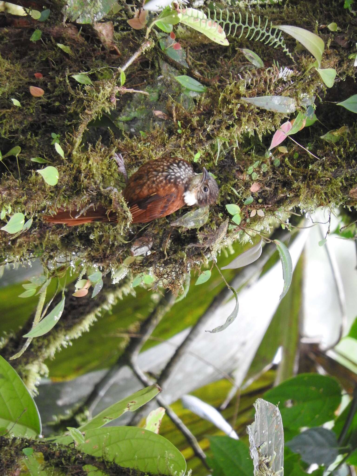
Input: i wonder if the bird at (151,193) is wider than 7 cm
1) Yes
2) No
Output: 2)
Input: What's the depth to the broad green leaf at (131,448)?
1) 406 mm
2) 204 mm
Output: 1)
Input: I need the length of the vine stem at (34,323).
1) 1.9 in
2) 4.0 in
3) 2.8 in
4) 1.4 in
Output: 3)
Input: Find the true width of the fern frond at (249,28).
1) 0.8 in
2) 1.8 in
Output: 1)
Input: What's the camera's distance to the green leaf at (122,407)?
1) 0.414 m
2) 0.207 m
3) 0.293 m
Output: 1)
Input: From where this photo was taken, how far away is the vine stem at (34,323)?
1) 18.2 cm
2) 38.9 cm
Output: 2)
